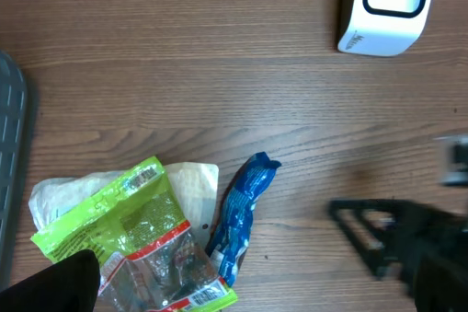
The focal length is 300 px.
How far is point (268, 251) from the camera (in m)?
0.390
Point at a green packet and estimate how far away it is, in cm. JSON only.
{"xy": [164, 286], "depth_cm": 31.6}
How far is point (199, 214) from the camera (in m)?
0.381
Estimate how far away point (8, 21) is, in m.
0.369
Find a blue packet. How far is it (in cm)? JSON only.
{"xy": [256, 174], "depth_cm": 34.3}
